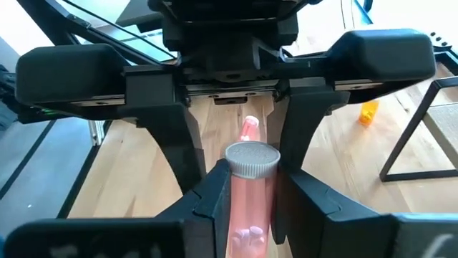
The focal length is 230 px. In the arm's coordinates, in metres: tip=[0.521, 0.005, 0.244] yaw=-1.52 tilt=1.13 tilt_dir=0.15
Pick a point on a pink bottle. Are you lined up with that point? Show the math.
Pink bottle: at (249, 204)
Where the gripper would land if it went straight down: (256, 168)
Error right in the image ≈ -0.005 m
Error up in the image ≈ -0.016 m
Image right, in the arm's axes = (cos(yaw), sin(yaw)) = (cos(-1.52), sin(-1.52)) = (0.051, -0.999)
Image up, in the arm's axes = (-sin(yaw), cos(yaw)) = (0.999, 0.051)
Move = error right × image right + error up × image up = -0.005 × (0.051, -0.999) + (-0.016) × (0.999, 0.051) = (-0.016, 0.004) m
Goal = tip + move = (0.521, 0.005) + (-0.016, 0.004) = (0.505, 0.009) m
Distance to move = √((-0.016)² + 0.004²) = 0.016 m
Lined up (within 0.02 m)? 0.016 < 0.02, so yes
